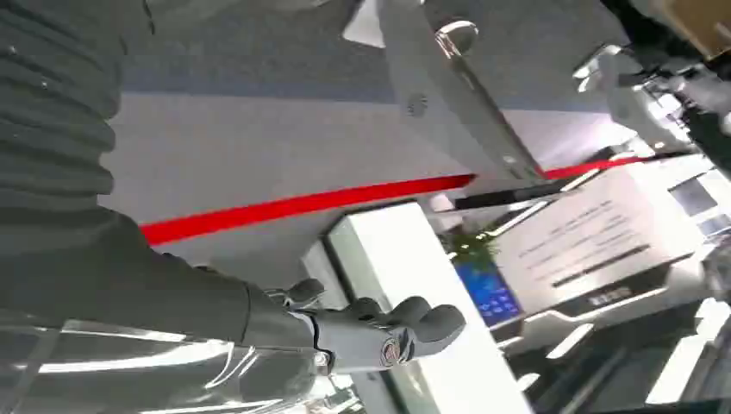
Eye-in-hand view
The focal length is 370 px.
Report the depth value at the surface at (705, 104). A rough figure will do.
126 cm.
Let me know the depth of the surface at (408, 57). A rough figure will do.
136 cm.
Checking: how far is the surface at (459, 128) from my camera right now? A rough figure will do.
124 cm.
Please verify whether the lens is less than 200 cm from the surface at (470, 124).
Yep.
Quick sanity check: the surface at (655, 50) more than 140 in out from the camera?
Nope.
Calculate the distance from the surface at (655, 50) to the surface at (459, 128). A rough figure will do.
89 cm.
